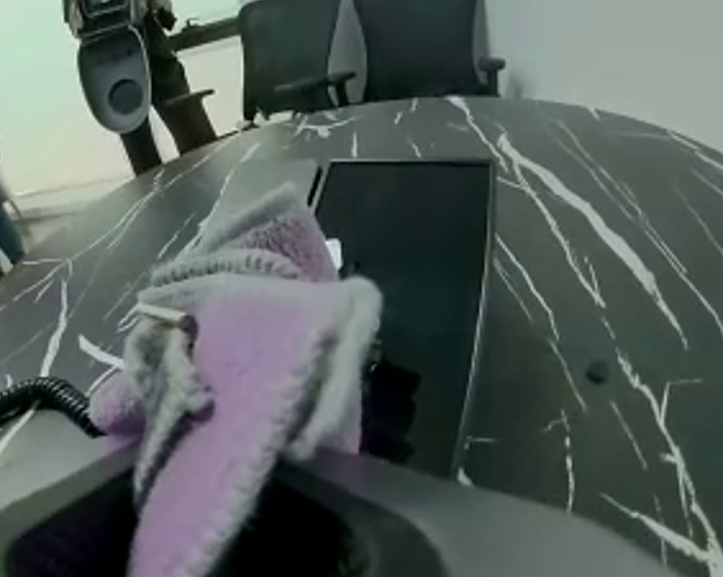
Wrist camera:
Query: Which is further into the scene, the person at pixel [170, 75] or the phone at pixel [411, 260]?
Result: the person
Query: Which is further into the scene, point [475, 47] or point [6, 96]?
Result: point [6, 96]
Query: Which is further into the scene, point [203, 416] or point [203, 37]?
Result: point [203, 37]
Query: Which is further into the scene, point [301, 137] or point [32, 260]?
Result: point [301, 137]
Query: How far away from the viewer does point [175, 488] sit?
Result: 7.1 centimetres
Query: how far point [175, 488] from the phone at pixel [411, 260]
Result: 10.6 centimetres
